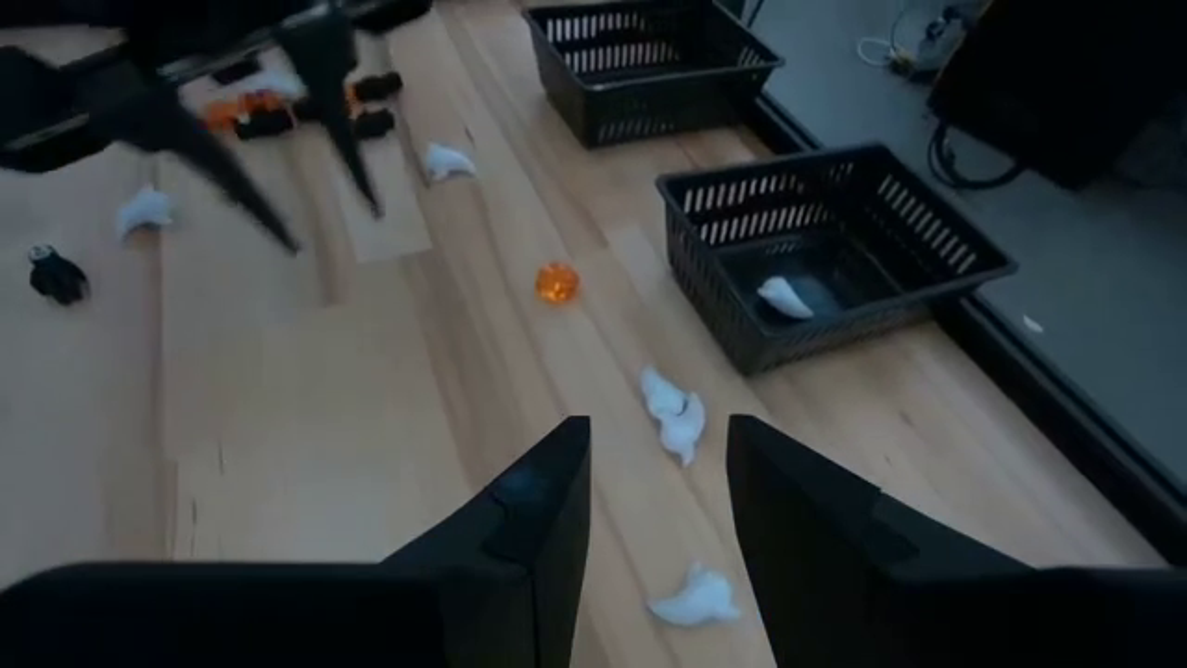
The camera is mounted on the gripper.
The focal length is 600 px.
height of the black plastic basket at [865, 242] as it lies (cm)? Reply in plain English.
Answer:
In this pose, the height of the black plastic basket at [865, 242] is 5.1 cm.
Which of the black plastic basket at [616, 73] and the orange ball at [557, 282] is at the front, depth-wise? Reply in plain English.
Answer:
In the comparison between the black plastic basket at [616, 73] and the orange ball at [557, 282], the closer to the camera is the orange ball.
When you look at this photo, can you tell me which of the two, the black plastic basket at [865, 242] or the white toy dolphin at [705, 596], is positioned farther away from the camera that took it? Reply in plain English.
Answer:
Of the black plastic basket at [865, 242] and the white toy dolphin at [705, 596], the one with the larger depth is the black plastic basket.
